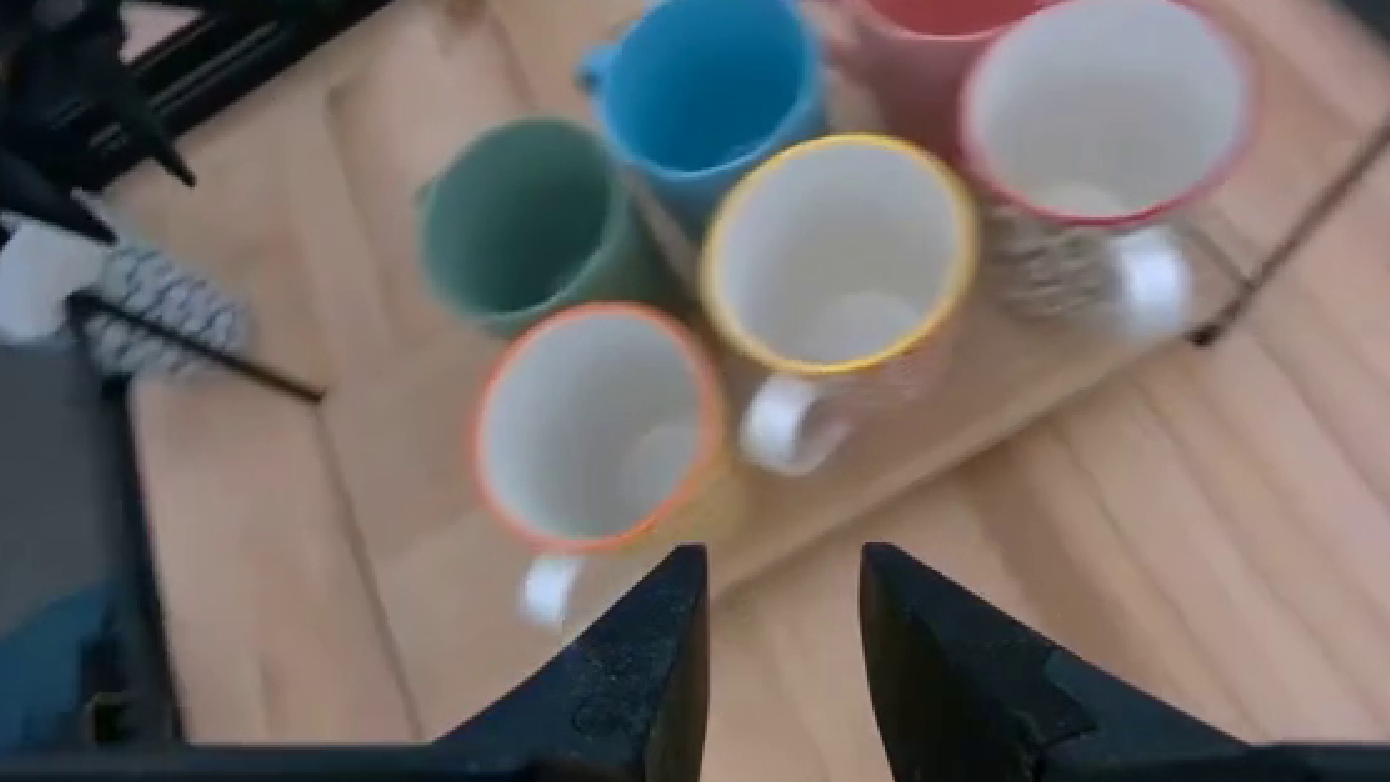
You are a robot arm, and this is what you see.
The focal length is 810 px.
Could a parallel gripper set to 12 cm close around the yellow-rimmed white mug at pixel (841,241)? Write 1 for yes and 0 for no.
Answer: 1
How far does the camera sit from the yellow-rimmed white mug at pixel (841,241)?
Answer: around 28.4 cm
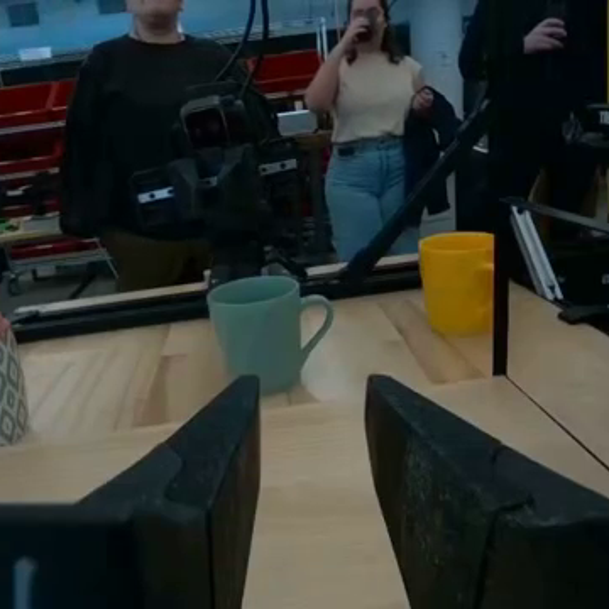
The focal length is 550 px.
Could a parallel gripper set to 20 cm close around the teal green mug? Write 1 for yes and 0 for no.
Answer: 1
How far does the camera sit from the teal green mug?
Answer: around 51.0 cm
